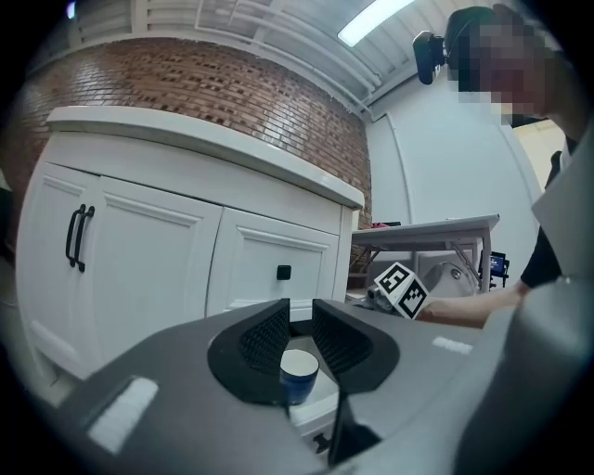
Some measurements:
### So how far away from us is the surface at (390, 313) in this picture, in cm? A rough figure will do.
20

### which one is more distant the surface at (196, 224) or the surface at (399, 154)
surface at (399, 154)

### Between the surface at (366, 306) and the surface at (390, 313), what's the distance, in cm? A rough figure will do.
6

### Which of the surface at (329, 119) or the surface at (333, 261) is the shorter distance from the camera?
surface at (333, 261)

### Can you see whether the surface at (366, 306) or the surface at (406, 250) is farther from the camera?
surface at (406, 250)

